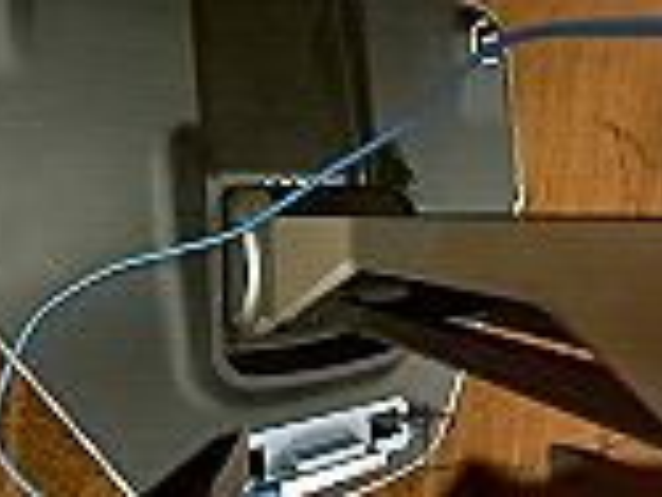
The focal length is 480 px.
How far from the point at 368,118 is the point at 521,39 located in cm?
34.8

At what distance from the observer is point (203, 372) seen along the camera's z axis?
39.7cm

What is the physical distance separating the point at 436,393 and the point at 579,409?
38.5 centimetres

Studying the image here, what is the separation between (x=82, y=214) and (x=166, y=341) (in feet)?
0.389

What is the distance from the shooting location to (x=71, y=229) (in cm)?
35.9

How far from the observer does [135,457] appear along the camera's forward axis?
37.4 cm

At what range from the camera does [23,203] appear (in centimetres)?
34.6

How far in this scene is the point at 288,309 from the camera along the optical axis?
1.040 ft

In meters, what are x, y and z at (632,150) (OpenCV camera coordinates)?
(0.780, -0.254, 1.265)

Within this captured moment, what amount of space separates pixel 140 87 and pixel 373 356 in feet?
1.037

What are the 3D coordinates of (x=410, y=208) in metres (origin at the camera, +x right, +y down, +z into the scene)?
(0.068, -0.034, 0.413)

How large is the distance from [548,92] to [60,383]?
3.567 feet

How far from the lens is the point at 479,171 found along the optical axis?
0.590 meters

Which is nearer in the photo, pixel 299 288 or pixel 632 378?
pixel 632 378

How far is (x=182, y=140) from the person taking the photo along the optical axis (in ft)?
1.311

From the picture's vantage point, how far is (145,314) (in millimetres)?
375

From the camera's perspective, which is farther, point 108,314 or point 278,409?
point 278,409

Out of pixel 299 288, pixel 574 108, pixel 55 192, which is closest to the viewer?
pixel 299 288

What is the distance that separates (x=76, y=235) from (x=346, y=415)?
11.73 inches

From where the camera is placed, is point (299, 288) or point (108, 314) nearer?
point (299, 288)

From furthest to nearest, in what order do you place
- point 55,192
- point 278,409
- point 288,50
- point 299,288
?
point 288,50
point 278,409
point 55,192
point 299,288

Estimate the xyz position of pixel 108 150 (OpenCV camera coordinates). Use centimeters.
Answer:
(-17.6, -7.7, 37.4)

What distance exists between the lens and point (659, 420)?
0.148m
